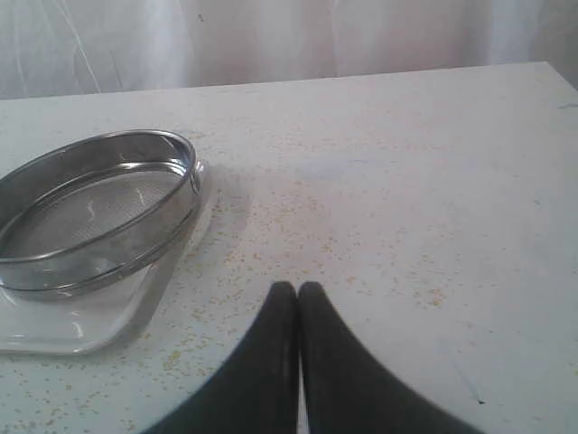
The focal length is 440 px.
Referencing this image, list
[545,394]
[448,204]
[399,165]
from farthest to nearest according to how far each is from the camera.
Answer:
[399,165], [448,204], [545,394]

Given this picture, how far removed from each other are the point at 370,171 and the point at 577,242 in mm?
192

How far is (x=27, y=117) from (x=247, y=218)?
523mm

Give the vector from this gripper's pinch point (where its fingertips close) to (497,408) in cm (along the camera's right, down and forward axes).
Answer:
(11.4, 8.2, 12.8)

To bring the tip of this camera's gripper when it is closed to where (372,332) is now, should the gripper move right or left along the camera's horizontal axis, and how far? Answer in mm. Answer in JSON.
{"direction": "right", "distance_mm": 55}

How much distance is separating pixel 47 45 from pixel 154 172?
1.554ft

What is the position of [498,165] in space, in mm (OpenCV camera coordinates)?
(210, -34, 446)

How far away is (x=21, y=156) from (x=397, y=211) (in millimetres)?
508

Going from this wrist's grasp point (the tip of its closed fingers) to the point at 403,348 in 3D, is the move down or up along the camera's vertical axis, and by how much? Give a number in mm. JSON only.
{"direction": "down", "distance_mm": 62}

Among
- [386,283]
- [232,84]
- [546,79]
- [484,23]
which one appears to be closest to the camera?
[386,283]

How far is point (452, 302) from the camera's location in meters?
0.312

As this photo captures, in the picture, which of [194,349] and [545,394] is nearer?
[545,394]

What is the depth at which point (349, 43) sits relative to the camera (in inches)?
28.16

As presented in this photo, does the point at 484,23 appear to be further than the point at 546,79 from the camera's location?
Yes

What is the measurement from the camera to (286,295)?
0.356 feet

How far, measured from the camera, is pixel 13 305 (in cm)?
36.6

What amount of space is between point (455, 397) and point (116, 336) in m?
0.228

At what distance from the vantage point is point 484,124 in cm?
52.0

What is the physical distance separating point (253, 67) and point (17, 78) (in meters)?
0.459

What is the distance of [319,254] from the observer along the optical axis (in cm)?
37.0

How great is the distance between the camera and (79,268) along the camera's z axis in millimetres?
339

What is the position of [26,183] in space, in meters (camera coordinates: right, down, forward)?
(-0.268, -0.015, 0.460)

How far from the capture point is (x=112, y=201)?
47.2 cm

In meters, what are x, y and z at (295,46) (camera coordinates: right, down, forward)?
(0.013, -0.249, 0.730)

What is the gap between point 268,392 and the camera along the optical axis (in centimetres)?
6.9

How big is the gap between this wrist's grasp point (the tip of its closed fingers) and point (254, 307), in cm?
21.8

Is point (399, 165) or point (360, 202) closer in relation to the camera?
point (360, 202)
